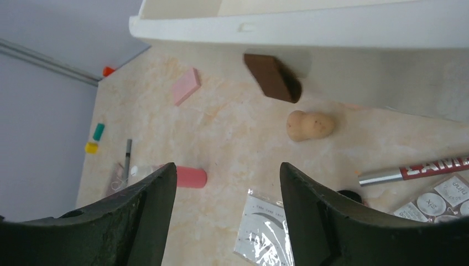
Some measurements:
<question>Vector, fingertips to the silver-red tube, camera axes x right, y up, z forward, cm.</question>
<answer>(17.6, -1.4, 7.7)</answer>
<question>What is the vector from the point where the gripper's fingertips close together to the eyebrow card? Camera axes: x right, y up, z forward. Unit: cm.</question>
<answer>(4.5, -10.7, 17.0)</answer>
